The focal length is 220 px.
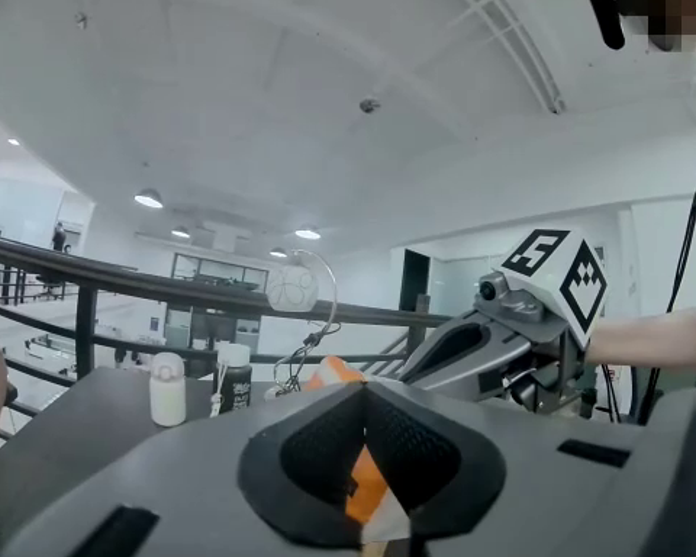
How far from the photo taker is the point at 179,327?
5.368m

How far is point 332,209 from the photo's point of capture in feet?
16.440

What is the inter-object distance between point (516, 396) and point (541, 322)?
0.238ft

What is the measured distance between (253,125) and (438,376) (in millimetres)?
3925

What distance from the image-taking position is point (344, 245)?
531.3 cm

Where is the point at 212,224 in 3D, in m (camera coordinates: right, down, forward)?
(-3.610, -1.426, 5.289)

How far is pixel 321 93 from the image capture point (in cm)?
234.7

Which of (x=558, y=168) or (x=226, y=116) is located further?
(x=226, y=116)

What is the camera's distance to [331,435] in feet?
0.249

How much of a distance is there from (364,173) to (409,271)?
224.3 cm

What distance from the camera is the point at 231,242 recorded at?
5.562m

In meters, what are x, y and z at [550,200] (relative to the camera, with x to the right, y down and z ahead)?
(2.353, -0.918, 1.879)

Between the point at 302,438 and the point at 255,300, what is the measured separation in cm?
69.3

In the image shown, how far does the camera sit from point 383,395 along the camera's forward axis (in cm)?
8.6

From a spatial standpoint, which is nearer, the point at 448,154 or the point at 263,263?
the point at 448,154

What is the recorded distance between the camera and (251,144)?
3192 millimetres

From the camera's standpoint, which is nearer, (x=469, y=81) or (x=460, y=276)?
(x=469, y=81)
